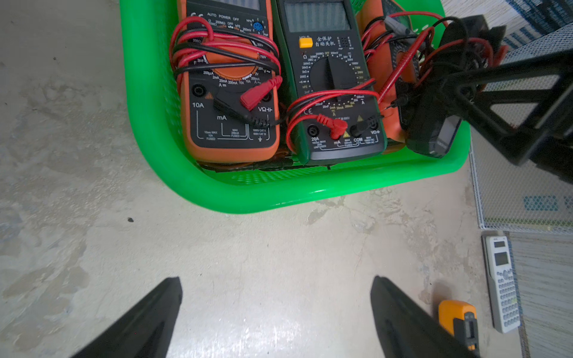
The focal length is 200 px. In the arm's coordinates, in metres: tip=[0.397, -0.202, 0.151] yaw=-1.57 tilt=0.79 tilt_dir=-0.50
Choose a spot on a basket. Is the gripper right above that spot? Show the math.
Basket: at (239, 191)
Where the gripper would land: (226, 250)
Error right in the image ≈ -0.012 m (measured in the arm's xy plane; from this camera angle, the point appears right of the landing spot)
Error up in the image ≈ 0.046 m
Image right, in the arm's axes = (cos(yaw), sin(yaw)) = (cos(-1.57), sin(-1.57)) = (0.001, -1.000)
Image up, in the arm's axes = (-sin(yaw), cos(yaw)) = (1.000, 0.001)
Move = error right * image right + error up * image up = -0.012 * (0.001, -1.000) + 0.046 * (1.000, 0.001) = (0.046, 0.012) m
Target = tip + move = (0.397, -0.202) + (0.046, 0.012) = (0.443, -0.190) m
Distance to move = sqrt(0.046^2 + 0.012^2) = 0.048 m
Lined up (within 0.02 m)? 0.048 >= 0.02, so no
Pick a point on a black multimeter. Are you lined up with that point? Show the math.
Black multimeter: at (315, 26)
Where the gripper would land: (226, 250)
Error right in the image ≈ 0.053 m
Error up in the image ≈ 0.194 m
Image right, in the arm's axes = (cos(yaw), sin(yaw)) = (cos(-1.57), sin(-1.57)) = (0.001, -1.000)
Image up, in the arm's axes = (-sin(yaw), cos(yaw)) = (1.000, 0.001)
Move = error right * image right + error up * image up = 0.053 * (0.001, -1.000) + 0.194 * (1.000, 0.001) = (0.194, -0.053) m
Target = tip + move = (0.397, -0.202) + (0.194, -0.053) = (0.591, -0.255) m
Distance to move = sqrt(0.194^2 + (-0.053)^2) = 0.201 m
Lined up (within 0.02 m)? 0.201 >= 0.02, so no
